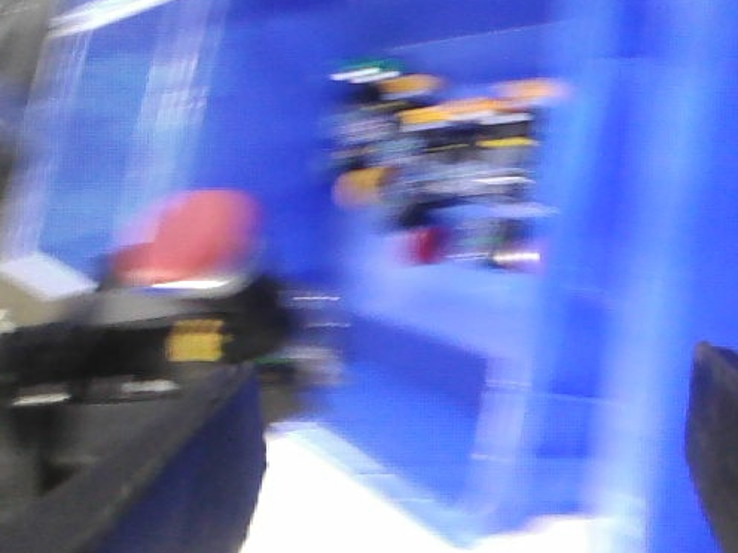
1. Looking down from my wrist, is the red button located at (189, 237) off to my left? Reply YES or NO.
YES
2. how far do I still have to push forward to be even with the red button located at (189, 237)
Moving straight along its axis, the tool tip reaches the level of the red button located at (189, 237) after 11.0 centimetres.
